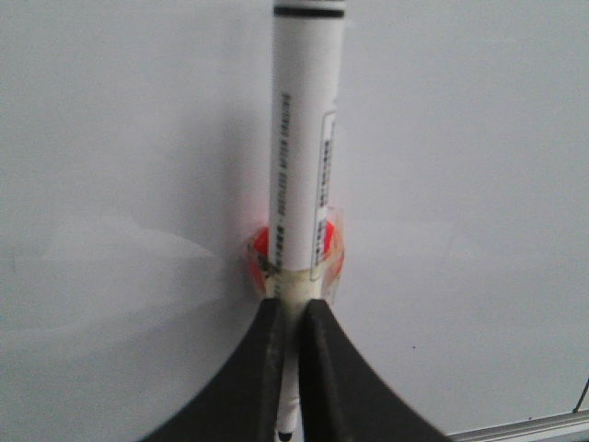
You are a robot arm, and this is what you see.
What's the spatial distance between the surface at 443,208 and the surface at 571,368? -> Approx. 12.8 centimeters.
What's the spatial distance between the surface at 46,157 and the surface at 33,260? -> Approx. 3.0 centimeters.
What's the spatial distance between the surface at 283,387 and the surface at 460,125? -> Approx. 9.6 centimeters.
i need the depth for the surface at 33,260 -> Approx. 12.6 centimeters.
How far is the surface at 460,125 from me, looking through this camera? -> Approx. 14.7 centimeters.
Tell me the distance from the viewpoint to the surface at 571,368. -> Approx. 22.0 centimeters.
